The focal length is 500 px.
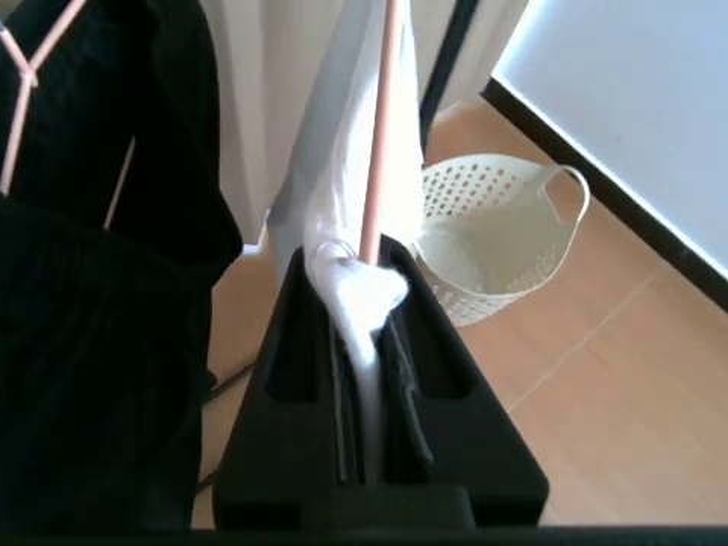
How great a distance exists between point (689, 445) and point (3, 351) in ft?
4.718

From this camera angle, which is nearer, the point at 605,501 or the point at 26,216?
the point at 26,216

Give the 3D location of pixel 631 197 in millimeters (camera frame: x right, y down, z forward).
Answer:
(744, -212, 1455)

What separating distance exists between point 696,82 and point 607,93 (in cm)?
21.3

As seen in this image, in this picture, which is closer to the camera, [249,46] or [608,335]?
[249,46]

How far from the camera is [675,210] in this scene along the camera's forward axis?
1380 millimetres

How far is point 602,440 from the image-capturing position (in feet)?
4.025

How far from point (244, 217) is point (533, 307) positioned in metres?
0.801

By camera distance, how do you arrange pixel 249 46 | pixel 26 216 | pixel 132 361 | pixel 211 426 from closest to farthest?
pixel 26 216
pixel 132 361
pixel 249 46
pixel 211 426

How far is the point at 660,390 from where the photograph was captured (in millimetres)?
1290

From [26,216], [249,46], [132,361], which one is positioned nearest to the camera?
[26,216]

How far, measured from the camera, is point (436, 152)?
1538mm

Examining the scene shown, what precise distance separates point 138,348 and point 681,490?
1333mm

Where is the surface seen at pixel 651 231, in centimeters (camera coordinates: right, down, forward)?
(79.7, -11.7, 145.6)

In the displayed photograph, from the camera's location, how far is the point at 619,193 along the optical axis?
4.852 feet

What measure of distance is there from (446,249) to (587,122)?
54.2 cm

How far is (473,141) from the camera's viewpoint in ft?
5.181

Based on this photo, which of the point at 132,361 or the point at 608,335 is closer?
the point at 132,361

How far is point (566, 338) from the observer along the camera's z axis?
1336mm

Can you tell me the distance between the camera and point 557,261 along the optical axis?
111.7 cm

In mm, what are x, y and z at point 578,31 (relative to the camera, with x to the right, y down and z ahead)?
(546, -624, 1317)

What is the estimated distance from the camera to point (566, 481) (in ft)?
3.863

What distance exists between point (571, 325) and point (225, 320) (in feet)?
2.984
